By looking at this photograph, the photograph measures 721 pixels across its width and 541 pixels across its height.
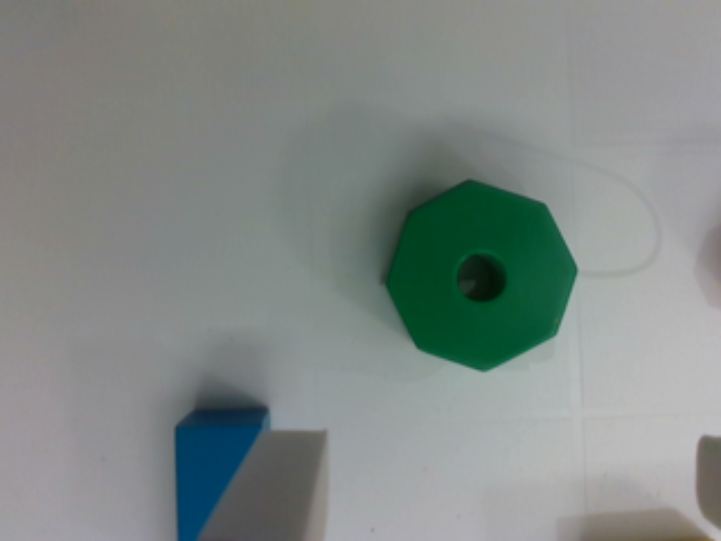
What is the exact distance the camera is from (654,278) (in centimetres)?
25.8

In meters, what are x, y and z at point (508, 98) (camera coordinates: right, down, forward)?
(0.054, -0.063, 0.258)

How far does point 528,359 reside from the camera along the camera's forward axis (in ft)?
0.849

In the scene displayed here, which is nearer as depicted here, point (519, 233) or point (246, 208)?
point (519, 233)

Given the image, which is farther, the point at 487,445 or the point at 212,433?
the point at 487,445

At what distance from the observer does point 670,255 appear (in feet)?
0.847

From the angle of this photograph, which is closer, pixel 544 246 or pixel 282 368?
pixel 544 246

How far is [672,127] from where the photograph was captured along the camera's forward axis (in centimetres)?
25.8

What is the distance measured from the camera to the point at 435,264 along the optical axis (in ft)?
0.751

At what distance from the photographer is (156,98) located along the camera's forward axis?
258mm

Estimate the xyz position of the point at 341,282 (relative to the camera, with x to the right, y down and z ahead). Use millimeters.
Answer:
(-8, 5, 259)

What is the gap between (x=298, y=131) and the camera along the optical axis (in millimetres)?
258

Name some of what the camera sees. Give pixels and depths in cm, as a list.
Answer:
- green octagonal block (483, 273): 24.7 cm
- blue block (212, 467): 23.3 cm

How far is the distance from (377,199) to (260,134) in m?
0.050

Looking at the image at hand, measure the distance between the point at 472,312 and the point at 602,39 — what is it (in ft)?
0.379

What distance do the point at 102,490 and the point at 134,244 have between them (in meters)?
0.092

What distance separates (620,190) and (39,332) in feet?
0.729

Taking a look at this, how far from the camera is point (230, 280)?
259 millimetres
